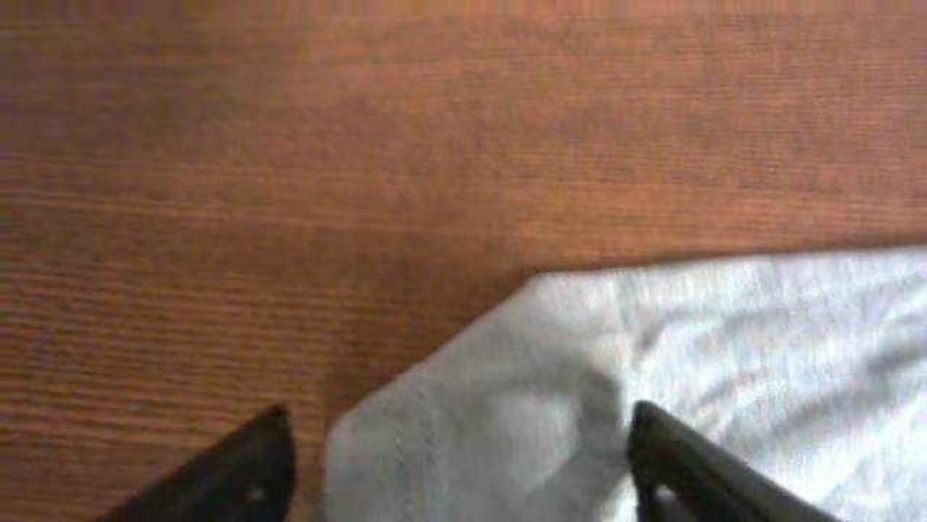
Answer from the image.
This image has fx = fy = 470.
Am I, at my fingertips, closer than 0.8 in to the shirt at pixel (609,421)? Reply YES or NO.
NO
